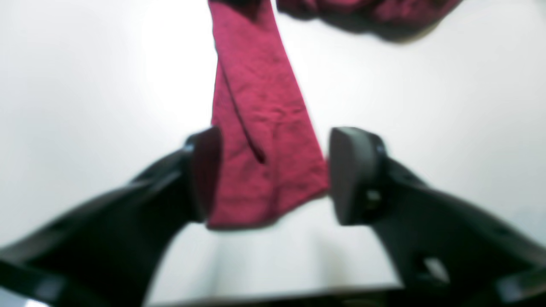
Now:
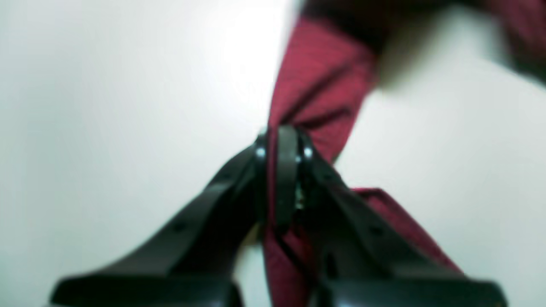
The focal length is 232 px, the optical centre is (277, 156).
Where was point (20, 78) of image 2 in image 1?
out of view
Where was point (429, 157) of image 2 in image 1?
[210, 63]
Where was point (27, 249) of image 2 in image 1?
out of view
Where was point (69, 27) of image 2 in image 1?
out of view
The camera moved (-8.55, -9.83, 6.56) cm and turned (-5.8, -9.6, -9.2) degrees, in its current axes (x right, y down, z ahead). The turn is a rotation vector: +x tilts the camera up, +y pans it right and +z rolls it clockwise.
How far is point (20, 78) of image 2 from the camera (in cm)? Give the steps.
Same point in image 1: out of view, so can't triangulate
Depth by eye ≈ 11.7 cm
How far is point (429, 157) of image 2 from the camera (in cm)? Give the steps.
Same point in image 1: (210, 63)
Lens distortion: small
Corrected for the turn = (210, 63) rotated by (5.8, 9.6, 9.2) degrees = (266, 31)
Parallax in x = 266 - 429 = -163 px
Pixels from centre = 266 - 277 = -11 px
Depth = (focal length × move right - pixels from centre × move ahead) / parallax = (232 × (-8.55) - (-11) × 6.56) / (-163) = (-1983.6 - (-72.16)) / (-163) = -1911.44 / (-163) = 11.7 cm
